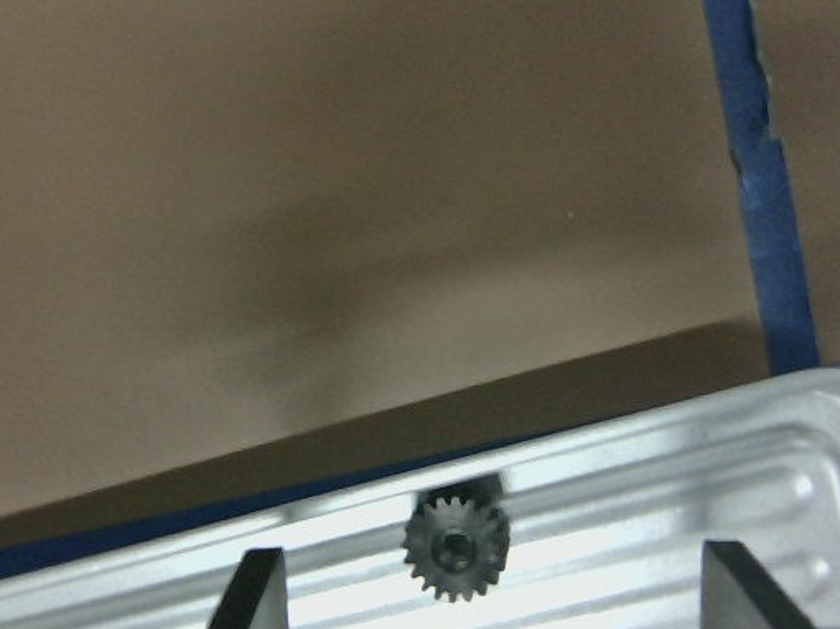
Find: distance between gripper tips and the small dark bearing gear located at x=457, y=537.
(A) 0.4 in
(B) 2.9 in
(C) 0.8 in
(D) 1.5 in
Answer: (A) 0.4 in
